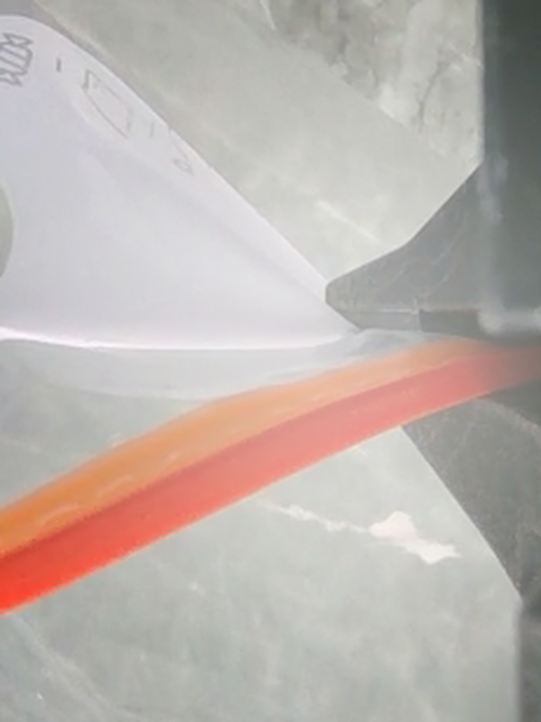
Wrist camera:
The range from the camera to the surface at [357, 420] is 9.0 cm.
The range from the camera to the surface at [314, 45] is 37.1 cm.
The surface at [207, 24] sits 37.3 cm from the camera.
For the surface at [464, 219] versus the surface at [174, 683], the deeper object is the surface at [174, 683].
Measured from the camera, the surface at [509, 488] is 8.2 cm away.
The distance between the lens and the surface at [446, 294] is 9.5 cm.
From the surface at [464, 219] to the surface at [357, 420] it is 2.0 cm.
